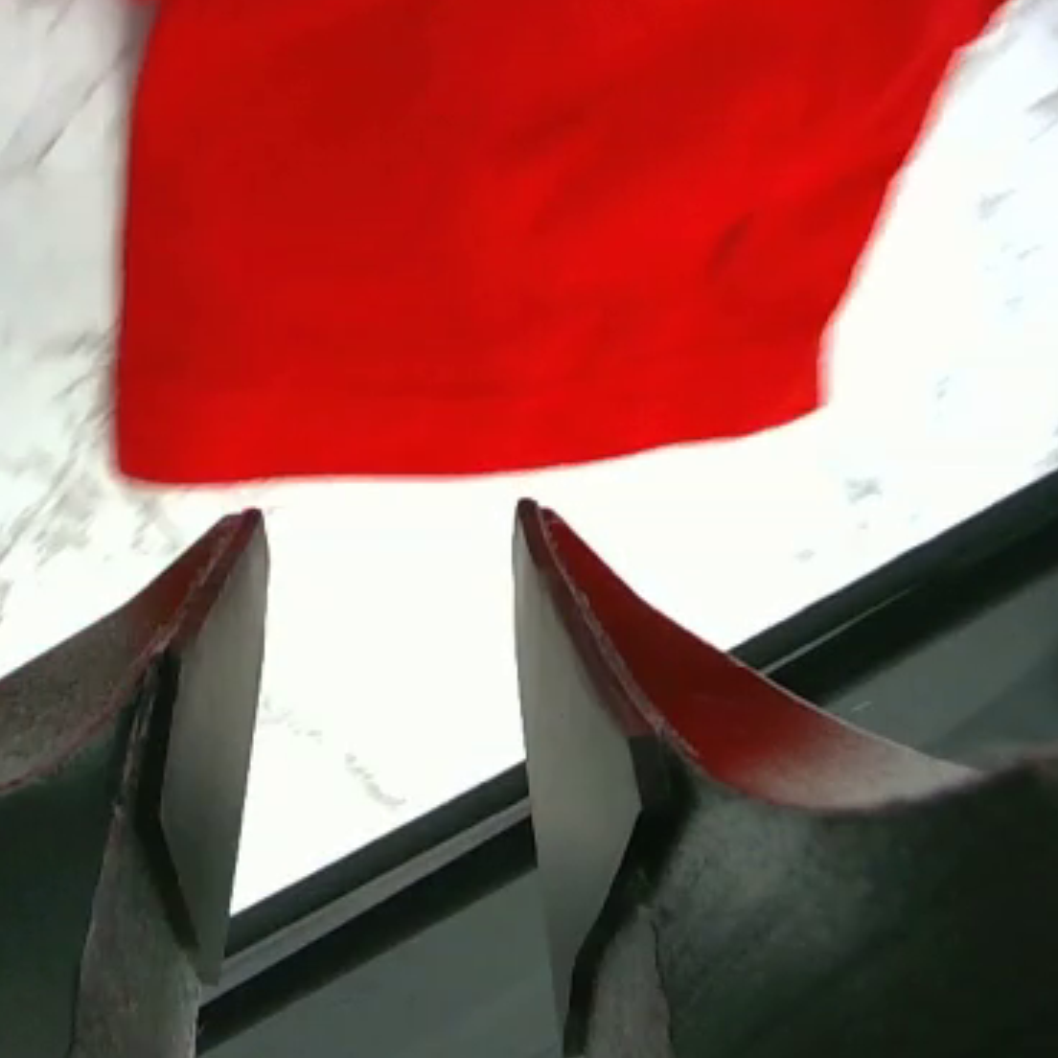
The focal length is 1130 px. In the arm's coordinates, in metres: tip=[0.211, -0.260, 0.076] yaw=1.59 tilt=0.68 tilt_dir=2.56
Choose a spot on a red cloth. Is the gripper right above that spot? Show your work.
Red cloth: pixel (567, 10)
Spot straight below the gripper: (239, 392)
Offset right in the image ≈ 0.063 m
Offset up in the image ≈ 0.066 m
Image right, in the arm's axes = (cos(yaw), sin(yaw)) = (cos(1.59), sin(1.59)) = (-0.019, 1.000)
Image up, in the arm's axes = (-sin(yaw), cos(yaw)) = (-1.000, -0.019)
Move = offset right × image right + offset up × image up = 0.063 × (-0.019, 1.000) + 0.066 × (-1.000, -0.019) = (-0.067, 0.062) m
New position = tip + move = (0.211, -0.260) + (-0.067, 0.062) = (0.144, -0.198) m
Distance to move = √((-0.067)² + 0.062²) = 0.091 m
Lined up (within 0.02 m)? 0.091 ≥ 0.02, so no
